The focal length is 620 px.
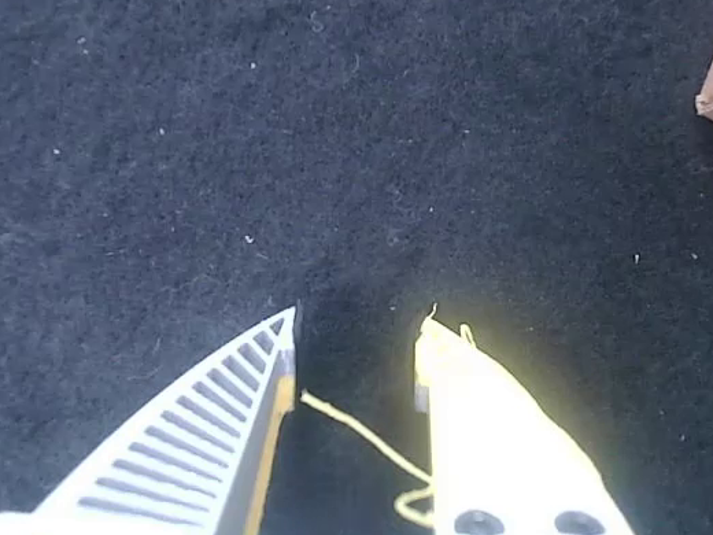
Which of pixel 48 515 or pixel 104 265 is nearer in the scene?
pixel 48 515

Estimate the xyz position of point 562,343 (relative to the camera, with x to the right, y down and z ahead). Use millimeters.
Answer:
(46, 17, 141)

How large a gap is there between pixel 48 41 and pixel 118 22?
0.015 meters

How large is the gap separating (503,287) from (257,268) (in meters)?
0.055

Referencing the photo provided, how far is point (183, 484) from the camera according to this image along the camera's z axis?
0.081 m

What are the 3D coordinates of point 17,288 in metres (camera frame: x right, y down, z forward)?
(-0.071, 0.004, 0.133)

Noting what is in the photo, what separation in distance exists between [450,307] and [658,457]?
0.189 feet

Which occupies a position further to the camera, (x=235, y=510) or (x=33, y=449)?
(x=33, y=449)

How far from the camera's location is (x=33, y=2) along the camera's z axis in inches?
5.25

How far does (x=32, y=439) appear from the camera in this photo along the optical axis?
133mm

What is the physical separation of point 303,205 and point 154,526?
79 millimetres

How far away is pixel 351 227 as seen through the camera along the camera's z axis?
13.8cm

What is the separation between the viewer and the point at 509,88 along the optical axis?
0.141m

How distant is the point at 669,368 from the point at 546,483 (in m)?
0.076

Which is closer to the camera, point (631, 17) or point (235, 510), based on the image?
point (235, 510)

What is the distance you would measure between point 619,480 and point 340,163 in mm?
94

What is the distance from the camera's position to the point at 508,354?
0.140 meters

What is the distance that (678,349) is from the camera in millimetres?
143

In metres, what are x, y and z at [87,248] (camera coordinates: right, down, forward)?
(-0.057, -0.004, 0.134)

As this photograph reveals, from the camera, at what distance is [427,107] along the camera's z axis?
0.139 meters

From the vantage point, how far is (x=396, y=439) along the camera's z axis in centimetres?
13.8
